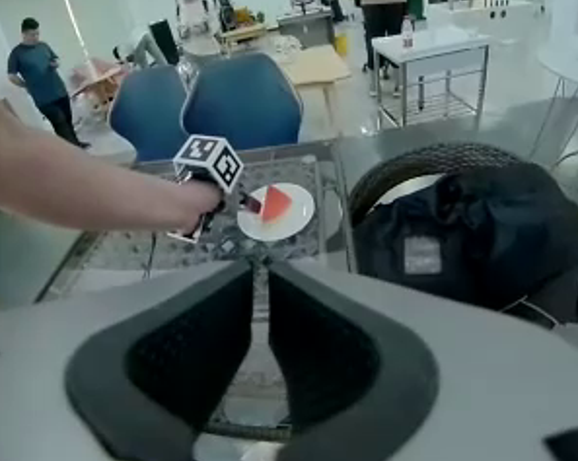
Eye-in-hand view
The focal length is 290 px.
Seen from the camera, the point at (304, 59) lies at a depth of 185.6 centimetres.
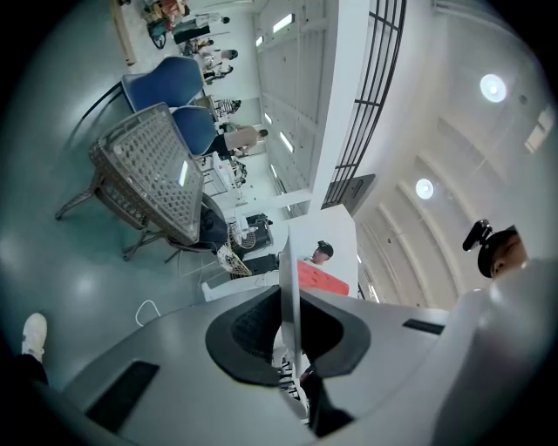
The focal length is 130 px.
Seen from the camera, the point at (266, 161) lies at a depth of 706.4 centimetres.
